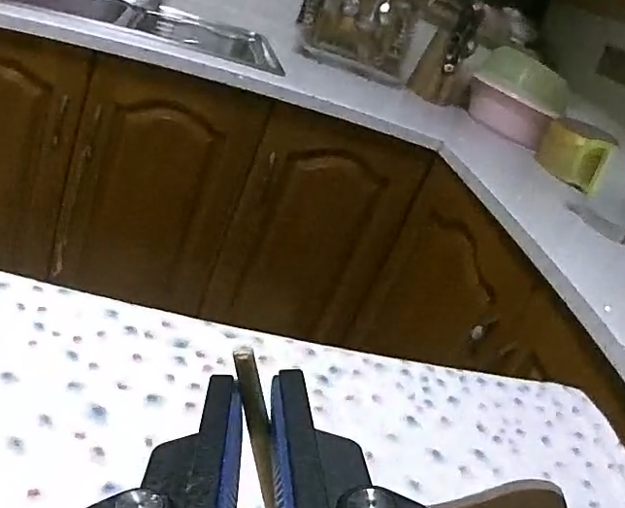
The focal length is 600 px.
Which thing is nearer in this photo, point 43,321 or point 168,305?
point 43,321

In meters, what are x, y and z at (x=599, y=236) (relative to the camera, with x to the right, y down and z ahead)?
(0.540, -0.029, 1.035)

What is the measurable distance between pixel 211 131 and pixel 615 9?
48.57 inches

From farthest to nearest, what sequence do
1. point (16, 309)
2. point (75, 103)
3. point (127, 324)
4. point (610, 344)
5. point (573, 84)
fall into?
point (573, 84) > point (75, 103) > point (610, 344) > point (127, 324) > point (16, 309)

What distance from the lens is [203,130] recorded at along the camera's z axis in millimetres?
1125

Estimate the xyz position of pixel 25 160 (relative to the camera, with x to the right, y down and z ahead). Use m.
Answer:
(-0.569, -0.186, 1.089)

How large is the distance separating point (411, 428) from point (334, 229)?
2.759ft

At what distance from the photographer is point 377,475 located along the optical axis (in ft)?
1.347

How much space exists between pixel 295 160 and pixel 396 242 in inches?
11.89

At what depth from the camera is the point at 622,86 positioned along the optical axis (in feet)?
4.683

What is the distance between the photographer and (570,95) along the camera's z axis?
161.9cm

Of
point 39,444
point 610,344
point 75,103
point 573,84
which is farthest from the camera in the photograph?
point 573,84

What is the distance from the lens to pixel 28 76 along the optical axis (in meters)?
1.002

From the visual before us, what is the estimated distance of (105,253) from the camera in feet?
4.020

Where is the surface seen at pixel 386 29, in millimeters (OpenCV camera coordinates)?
(194, -556, 1421)

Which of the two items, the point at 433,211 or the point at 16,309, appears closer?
the point at 16,309

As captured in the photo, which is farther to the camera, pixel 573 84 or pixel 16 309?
pixel 573 84

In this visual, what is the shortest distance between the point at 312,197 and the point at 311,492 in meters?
1.166

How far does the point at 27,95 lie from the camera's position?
1022mm

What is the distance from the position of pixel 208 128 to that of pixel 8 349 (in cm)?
81.5

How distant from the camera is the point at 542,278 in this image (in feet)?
2.725

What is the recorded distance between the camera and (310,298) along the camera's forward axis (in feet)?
4.505

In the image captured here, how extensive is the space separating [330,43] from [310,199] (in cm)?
47.3
